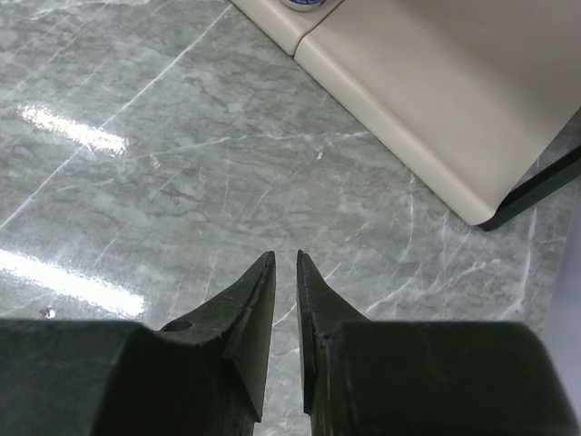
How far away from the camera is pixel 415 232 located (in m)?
0.333

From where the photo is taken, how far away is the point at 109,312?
29.6 centimetres

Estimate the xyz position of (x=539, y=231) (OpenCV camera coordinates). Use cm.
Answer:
(23.8, 1.5, 34.7)

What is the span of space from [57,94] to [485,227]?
0.397 meters

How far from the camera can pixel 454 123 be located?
319mm

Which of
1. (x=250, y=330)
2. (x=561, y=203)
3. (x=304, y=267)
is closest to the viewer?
(x=250, y=330)

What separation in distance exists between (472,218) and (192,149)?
260mm

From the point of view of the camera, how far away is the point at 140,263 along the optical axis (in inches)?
11.90

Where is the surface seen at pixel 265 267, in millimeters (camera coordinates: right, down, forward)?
(-11, 18, 125)

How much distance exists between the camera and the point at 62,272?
11.59 inches

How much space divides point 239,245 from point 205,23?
8.17 inches

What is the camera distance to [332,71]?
1.027ft

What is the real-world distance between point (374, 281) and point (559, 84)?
25.8cm

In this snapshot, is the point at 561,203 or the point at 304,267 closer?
the point at 304,267

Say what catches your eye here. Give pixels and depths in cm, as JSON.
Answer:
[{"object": "table", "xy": [136, 182], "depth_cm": 30.8}]

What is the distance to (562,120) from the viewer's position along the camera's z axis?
0.331 meters

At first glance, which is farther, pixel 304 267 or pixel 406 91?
pixel 406 91

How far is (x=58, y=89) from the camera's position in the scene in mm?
307
